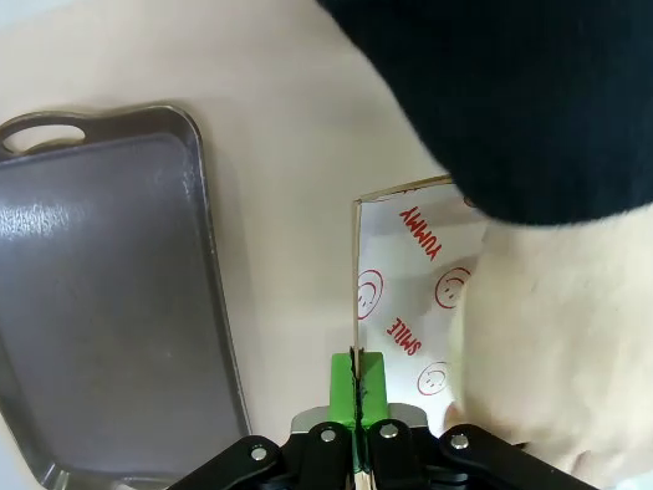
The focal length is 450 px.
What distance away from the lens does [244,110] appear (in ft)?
1.044

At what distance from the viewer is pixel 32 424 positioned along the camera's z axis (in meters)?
0.400

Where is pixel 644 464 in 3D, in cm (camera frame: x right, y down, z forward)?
(42.2, 29.8, 44.3)

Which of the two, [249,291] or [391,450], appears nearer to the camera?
[391,450]

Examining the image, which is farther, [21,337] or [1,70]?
[21,337]

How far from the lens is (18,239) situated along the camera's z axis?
0.340m

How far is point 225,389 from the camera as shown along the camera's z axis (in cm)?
38.2

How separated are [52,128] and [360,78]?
25.0 cm

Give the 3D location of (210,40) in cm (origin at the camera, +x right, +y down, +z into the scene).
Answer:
(-8.7, -15.1, 30.3)

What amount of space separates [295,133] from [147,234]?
0.141 m

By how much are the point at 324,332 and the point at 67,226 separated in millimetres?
236

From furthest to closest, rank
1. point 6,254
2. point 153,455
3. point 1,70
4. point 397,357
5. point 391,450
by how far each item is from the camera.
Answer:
point 153,455
point 6,254
point 1,70
point 397,357
point 391,450

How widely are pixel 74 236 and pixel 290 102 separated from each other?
211 millimetres

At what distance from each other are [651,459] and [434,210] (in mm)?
577

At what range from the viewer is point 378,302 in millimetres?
157

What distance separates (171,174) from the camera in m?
0.327

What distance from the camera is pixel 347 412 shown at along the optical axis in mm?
114

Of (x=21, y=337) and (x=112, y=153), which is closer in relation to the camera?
(x=112, y=153)

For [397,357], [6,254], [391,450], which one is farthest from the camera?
[6,254]

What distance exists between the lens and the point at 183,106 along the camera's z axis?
316 millimetres

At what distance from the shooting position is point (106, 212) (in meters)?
0.334

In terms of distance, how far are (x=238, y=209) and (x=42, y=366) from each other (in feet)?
0.871

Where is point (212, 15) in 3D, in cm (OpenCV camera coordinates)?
(-8.7, -16.9, 29.7)
